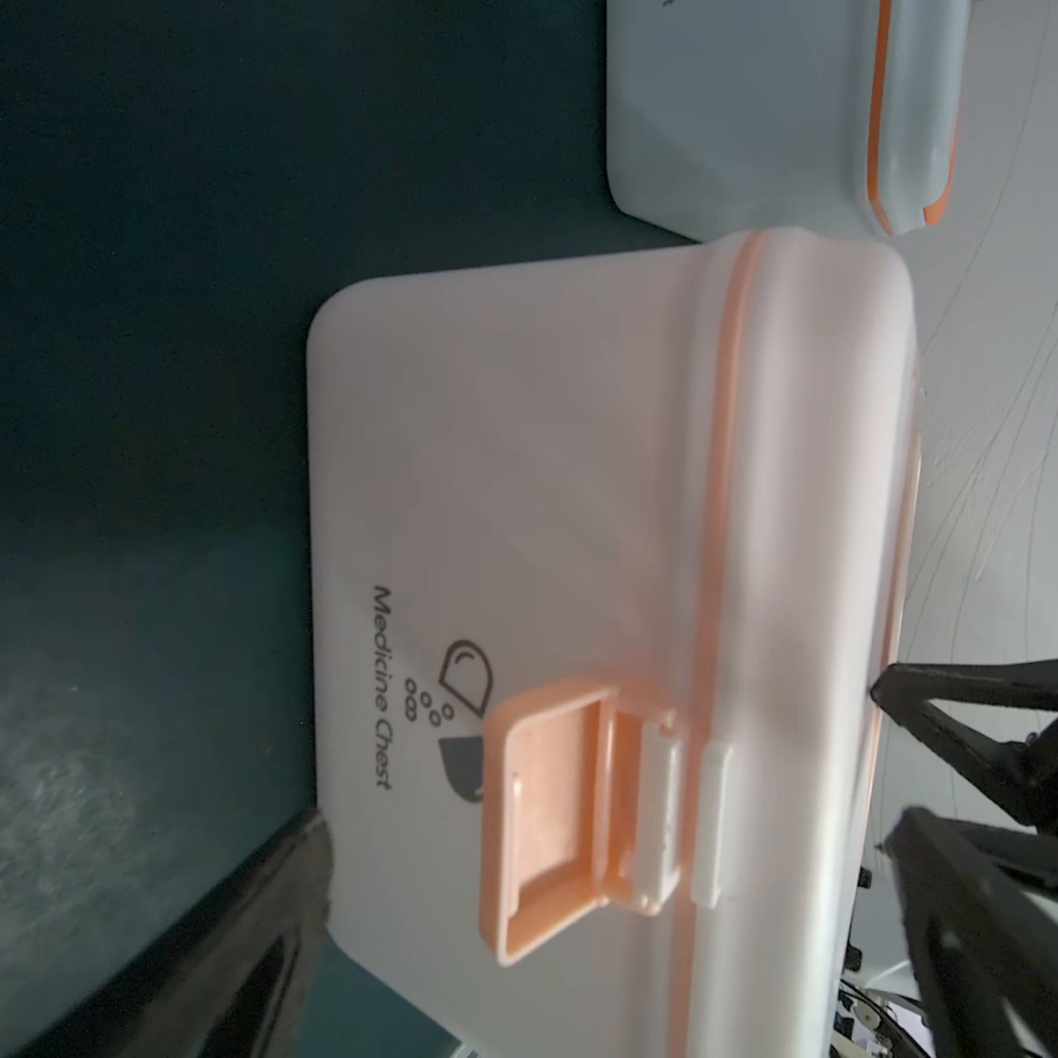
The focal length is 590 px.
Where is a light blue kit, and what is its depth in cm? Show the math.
Location: (762, 120)
Opposite edges: (606, 121), (956, 121)
Apparent size = 956 - 606 = 350 px
Actual size ≈ 15.0 cm
Depth = focal length × actual size / apparent size = 590 × 15.0 / 350 = 25.3 cm
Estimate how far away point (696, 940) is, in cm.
11.9
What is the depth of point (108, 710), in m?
0.135
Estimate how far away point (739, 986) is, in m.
0.117
